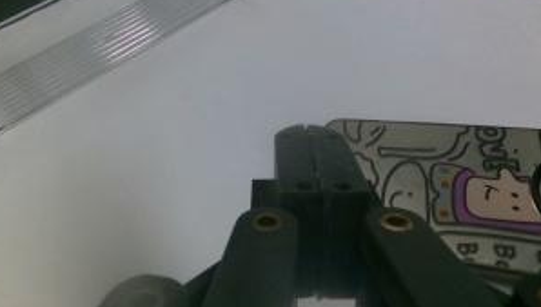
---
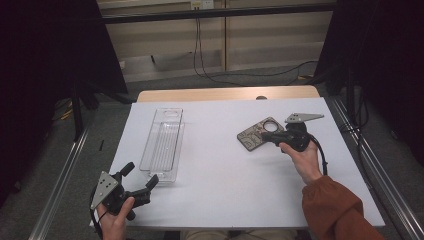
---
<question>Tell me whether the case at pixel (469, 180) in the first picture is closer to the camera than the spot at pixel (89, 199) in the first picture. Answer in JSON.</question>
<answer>{"result": true}</answer>
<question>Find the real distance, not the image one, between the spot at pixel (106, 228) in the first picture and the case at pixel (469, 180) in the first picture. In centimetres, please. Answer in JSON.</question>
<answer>{"result_cm": 19.4}</answer>
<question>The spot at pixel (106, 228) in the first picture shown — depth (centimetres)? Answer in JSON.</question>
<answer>{"result_cm": 22.8}</answer>
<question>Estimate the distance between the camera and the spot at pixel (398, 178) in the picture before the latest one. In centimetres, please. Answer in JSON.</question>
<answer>{"result_cm": 19.3}</answer>
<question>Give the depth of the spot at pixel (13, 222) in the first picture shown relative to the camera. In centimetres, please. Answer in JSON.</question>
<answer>{"result_cm": 24.6}</answer>
